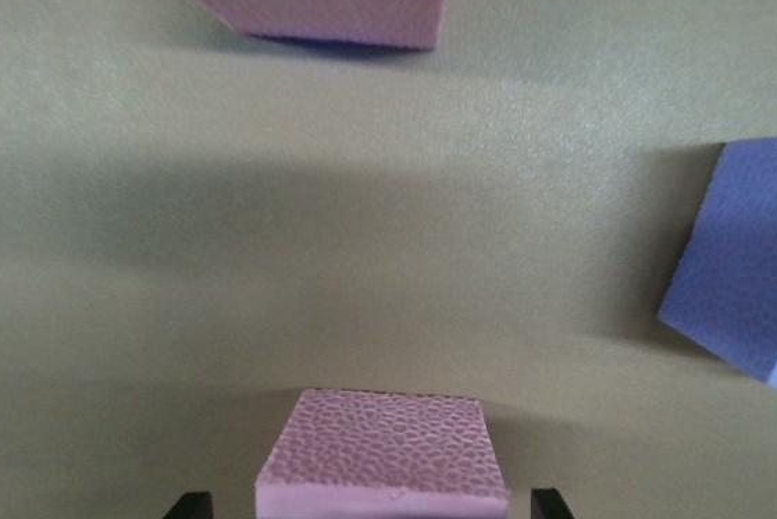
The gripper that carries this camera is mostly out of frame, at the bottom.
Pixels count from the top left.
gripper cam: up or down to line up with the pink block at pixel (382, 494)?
up
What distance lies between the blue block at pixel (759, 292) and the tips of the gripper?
about 120 mm
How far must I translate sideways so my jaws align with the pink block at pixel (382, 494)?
4 mm right
